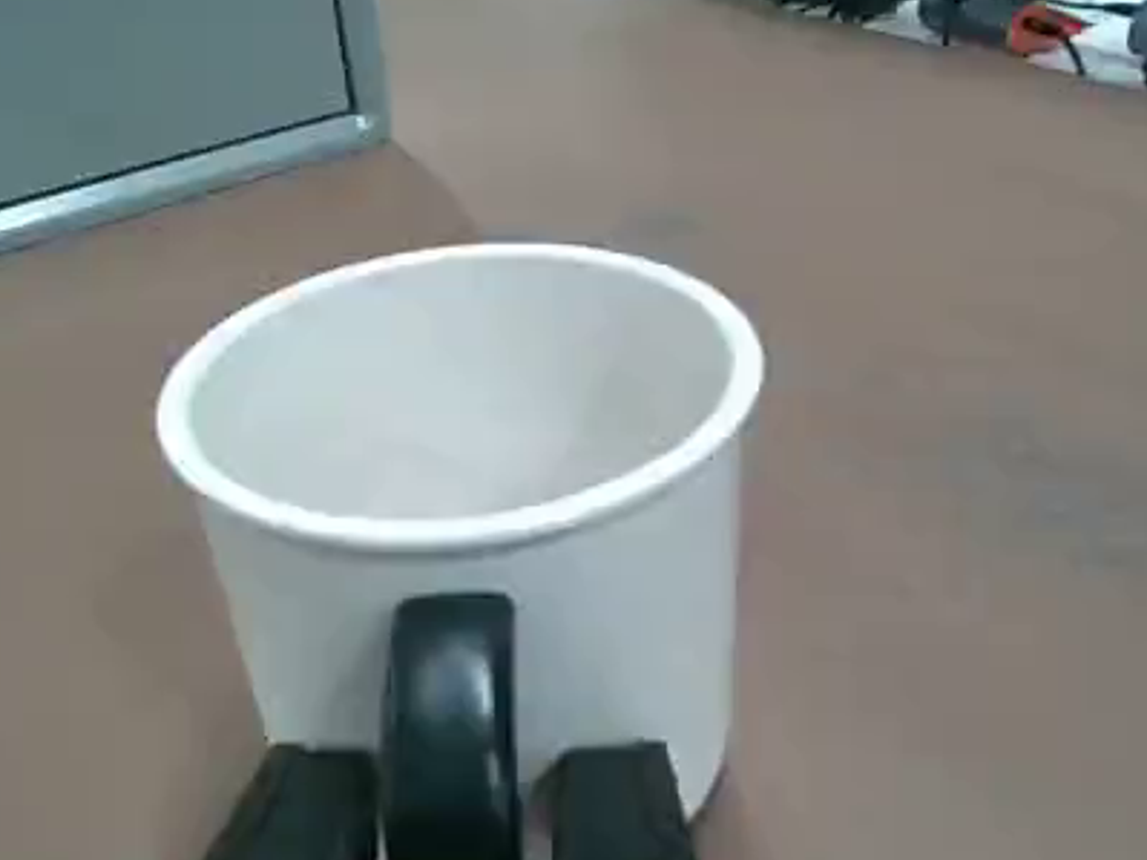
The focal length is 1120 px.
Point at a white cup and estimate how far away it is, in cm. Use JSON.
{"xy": [513, 421], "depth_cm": 22.7}
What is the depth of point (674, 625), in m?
0.159
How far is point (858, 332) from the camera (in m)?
0.363
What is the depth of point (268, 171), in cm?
54.6
